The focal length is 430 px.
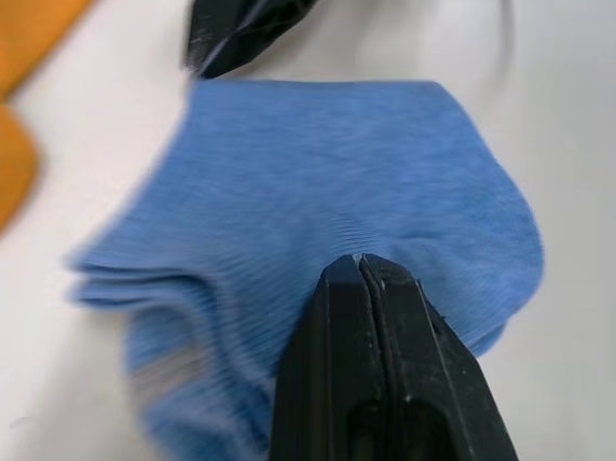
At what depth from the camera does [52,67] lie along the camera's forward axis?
15.8 centimetres

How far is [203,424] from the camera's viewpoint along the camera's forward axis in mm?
76

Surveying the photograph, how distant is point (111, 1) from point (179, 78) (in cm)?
6.2

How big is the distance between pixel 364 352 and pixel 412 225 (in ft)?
0.186

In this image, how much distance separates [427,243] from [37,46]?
15.5 centimetres

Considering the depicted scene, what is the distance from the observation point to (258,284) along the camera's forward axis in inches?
3.39

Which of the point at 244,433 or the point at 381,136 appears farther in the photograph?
the point at 381,136

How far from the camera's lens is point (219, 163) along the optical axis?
4.30 inches

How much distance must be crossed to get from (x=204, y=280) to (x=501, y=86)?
0.459 feet

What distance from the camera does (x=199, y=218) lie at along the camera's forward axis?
97 millimetres

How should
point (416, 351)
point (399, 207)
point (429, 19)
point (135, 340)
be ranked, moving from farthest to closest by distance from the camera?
point (429, 19), point (399, 207), point (135, 340), point (416, 351)

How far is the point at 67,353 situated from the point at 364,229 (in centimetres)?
7.7

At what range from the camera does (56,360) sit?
0.101 m

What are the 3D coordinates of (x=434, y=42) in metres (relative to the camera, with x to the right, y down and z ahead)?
(0.052, -0.078, 0.173)

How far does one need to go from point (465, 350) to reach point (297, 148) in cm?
7.0

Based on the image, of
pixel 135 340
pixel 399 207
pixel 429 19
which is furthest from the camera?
pixel 429 19

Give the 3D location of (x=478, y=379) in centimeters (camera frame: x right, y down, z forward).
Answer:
(2.5, 2.2, 6.2)

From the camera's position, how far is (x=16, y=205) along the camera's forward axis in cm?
12.3

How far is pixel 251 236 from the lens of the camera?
0.318 feet

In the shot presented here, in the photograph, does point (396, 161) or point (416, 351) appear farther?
point (396, 161)

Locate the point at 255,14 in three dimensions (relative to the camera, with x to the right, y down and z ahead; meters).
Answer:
(-0.017, -0.069, 0.135)

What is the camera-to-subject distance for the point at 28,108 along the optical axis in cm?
14.7

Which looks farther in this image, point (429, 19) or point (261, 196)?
point (429, 19)
